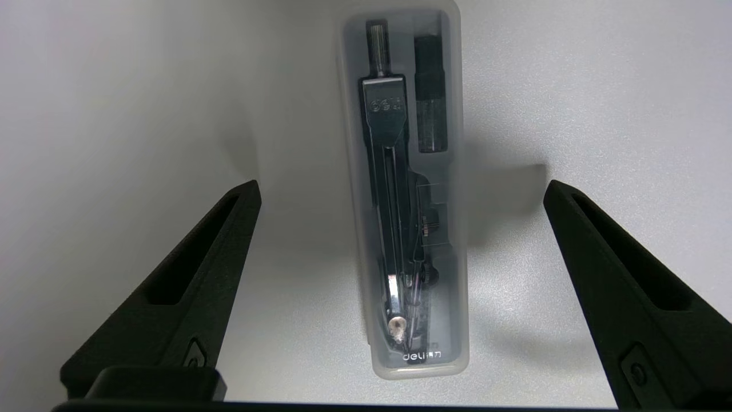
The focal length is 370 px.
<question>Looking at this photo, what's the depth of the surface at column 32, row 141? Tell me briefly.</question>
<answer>5.1 inches.</answer>
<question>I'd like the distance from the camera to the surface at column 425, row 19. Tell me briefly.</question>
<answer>4.8 inches from the camera.</answer>
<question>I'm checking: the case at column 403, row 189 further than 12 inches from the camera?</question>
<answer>nope</answer>
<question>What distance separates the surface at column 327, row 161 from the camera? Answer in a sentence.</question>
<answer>I'd say 5.3 inches.</answer>
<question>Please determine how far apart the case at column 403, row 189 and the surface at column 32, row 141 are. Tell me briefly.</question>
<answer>approx 5.1 inches</answer>
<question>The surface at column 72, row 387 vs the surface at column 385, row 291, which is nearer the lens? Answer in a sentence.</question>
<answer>The nearer one is the surface at column 72, row 387.</answer>
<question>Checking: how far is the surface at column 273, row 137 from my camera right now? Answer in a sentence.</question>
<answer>It's 5.2 inches away.</answer>
